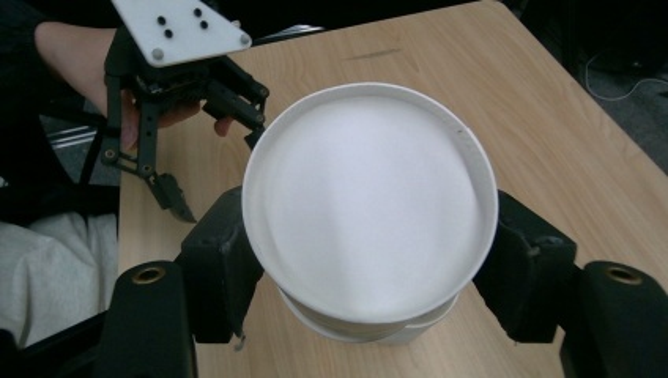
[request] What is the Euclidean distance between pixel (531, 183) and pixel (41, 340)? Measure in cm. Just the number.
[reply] 49.2
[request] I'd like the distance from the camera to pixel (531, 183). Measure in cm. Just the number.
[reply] 38.3
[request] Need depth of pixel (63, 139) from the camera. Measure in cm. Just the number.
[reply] 122.8
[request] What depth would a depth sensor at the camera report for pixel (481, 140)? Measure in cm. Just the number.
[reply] 41.4
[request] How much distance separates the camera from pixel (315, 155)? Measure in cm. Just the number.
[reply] 8.6
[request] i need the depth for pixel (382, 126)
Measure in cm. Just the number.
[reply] 8.8
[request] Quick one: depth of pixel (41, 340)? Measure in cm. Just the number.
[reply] 28.1
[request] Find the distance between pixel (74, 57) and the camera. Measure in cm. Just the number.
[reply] 25.5
